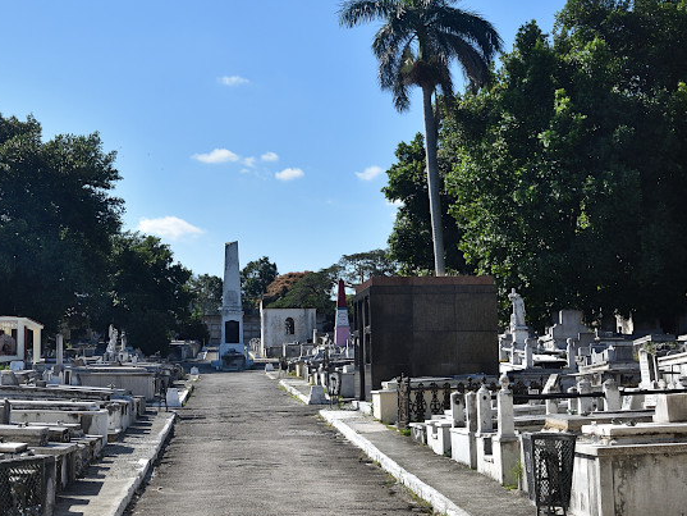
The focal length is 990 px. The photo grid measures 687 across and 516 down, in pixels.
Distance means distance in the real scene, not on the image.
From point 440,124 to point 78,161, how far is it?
1951cm

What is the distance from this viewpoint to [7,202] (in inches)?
1793

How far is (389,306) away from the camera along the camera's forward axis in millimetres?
23390

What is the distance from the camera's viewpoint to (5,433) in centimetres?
1214

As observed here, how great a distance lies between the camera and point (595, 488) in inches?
318

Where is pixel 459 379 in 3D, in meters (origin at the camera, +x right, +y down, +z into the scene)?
(2.32, 2.42, 20.30)

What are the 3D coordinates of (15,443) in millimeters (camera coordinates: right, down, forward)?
(-3755, 2118, 11275)

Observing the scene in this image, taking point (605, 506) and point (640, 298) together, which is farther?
point (640, 298)

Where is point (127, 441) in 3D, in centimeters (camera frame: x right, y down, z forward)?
(-374, 314, 1708)

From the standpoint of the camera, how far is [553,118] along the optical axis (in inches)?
1179

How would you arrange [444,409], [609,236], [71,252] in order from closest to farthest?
[444,409]
[609,236]
[71,252]

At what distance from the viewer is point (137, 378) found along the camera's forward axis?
27.6 m

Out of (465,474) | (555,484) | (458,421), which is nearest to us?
(555,484)

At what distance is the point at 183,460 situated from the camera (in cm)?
1525

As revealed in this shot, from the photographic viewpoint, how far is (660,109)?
97.2ft

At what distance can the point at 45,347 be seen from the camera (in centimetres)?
4581

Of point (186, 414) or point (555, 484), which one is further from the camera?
point (186, 414)

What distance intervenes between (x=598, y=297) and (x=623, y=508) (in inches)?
915

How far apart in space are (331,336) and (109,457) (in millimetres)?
43598

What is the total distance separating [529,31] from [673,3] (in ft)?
15.9

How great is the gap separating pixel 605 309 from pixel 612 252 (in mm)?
3705

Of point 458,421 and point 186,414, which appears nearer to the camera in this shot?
point 458,421

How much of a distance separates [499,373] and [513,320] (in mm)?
8222
